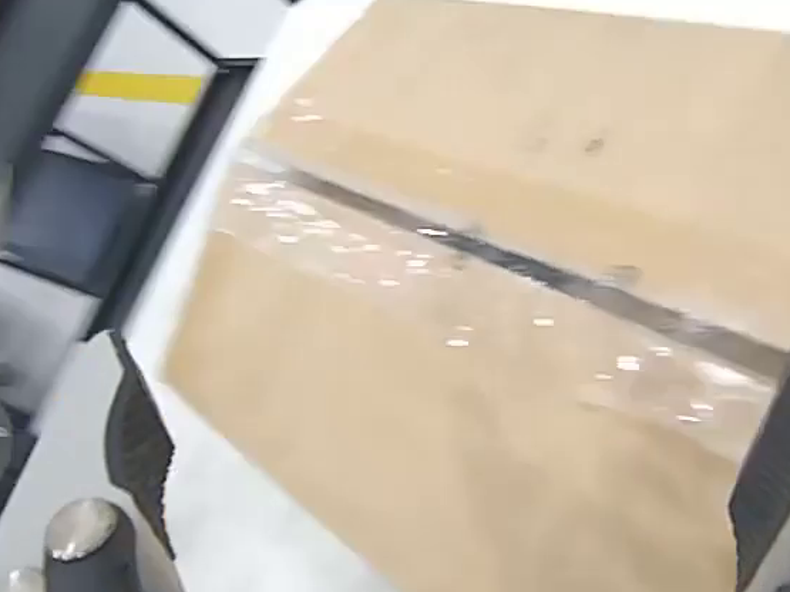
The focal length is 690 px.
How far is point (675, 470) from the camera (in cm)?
20.3
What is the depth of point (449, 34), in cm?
32.9
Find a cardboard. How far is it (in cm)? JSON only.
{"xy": [530, 451], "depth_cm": 22.7}
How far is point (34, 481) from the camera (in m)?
0.087
